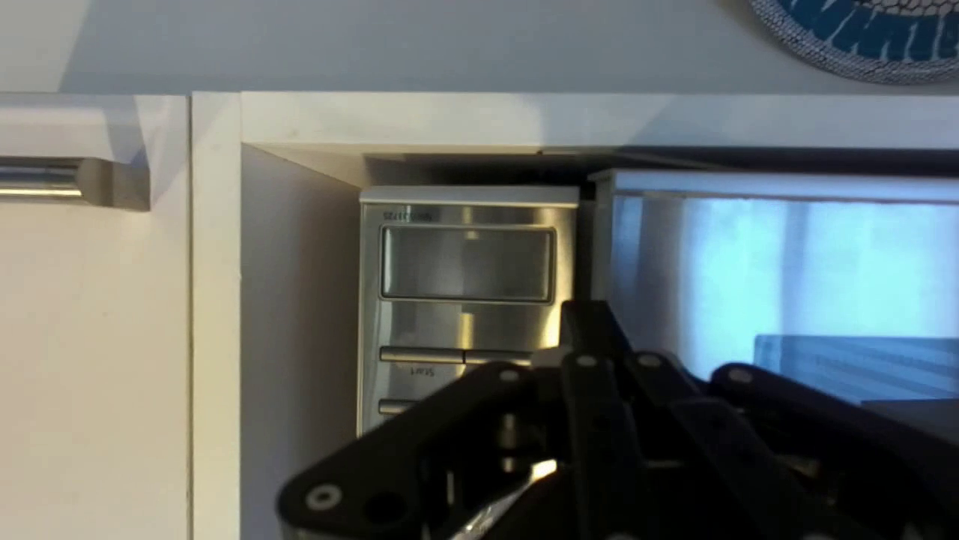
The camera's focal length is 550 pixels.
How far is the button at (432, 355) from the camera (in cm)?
22.1
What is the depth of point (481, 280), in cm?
21.6
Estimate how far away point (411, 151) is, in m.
0.210
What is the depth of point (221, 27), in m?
0.598
